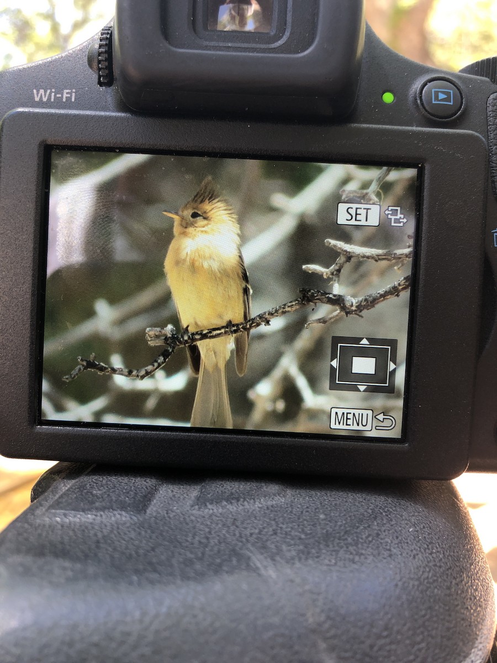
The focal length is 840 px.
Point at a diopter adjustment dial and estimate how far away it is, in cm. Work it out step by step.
Pixel: (105, 58)
Edge pixels: (105, 87), (106, 26)
Size in pixels = sqrt((106 - 105)**2 + (87 - 26)**2) = 61 px
True size ~ 1.0 cm
Distance from the camera = focal length * true size / size in pixels = 840 * 1.0 / 61 = 13.8 cm
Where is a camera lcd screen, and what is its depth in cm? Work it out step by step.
Pixel: (226, 281)
Edge pixels: (46, 284), (408, 305)
Size in pixels = sqrt((408 - 46)**2 + (305 - 284)**2) = 363 px
True size ~ 6.3 cm
Distance from the camera = focal length * true size / size in pixels = 840 * 6.3 / 363 = 14.6 cm
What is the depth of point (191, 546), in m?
0.123
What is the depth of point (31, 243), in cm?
14.4
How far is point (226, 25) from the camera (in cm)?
14.0
